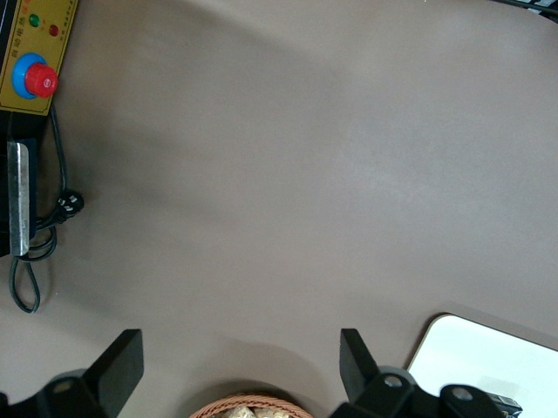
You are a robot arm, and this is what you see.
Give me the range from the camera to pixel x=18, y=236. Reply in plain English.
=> Looking through the camera, pixel x=18, y=236 is about 444 millimeters away.
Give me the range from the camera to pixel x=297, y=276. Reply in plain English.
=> Looking through the camera, pixel x=297, y=276 is about 533 millimeters away.
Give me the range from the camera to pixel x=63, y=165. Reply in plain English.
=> Looking through the camera, pixel x=63, y=165 is about 510 millimeters away.
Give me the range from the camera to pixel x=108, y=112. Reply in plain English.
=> Looking through the camera, pixel x=108, y=112 is about 494 millimeters away.
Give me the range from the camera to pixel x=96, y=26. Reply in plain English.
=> Looking through the camera, pixel x=96, y=26 is about 474 millimeters away.
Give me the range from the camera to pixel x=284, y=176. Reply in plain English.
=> Looking through the camera, pixel x=284, y=176 is about 508 millimeters away.
